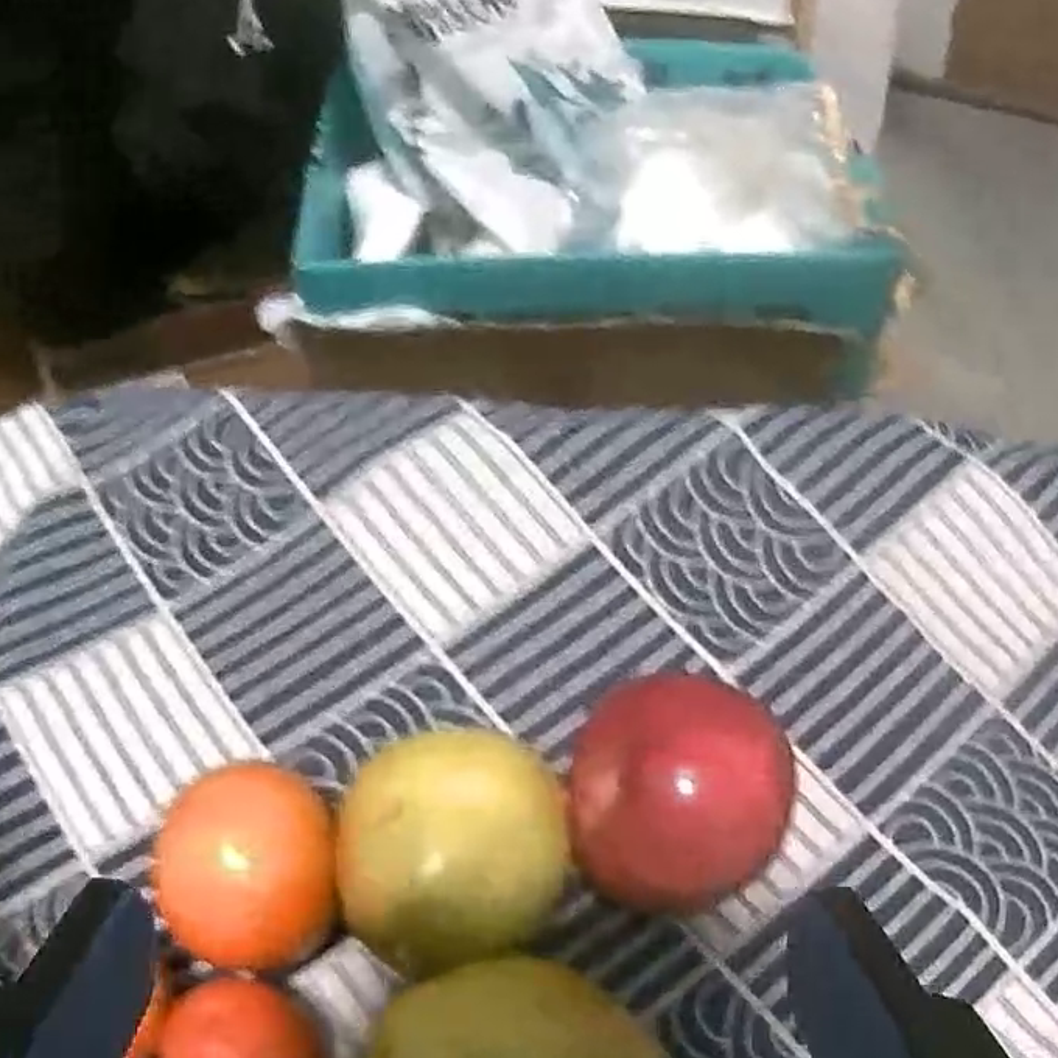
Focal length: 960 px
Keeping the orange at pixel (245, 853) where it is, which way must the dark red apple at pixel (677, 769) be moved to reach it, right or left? left
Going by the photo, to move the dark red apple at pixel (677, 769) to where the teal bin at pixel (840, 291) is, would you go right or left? right
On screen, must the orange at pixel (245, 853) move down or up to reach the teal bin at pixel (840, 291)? up
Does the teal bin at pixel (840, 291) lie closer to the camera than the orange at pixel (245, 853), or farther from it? farther
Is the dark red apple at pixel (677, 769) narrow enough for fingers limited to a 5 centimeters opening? nope
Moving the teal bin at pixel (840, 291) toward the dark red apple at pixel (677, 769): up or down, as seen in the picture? down
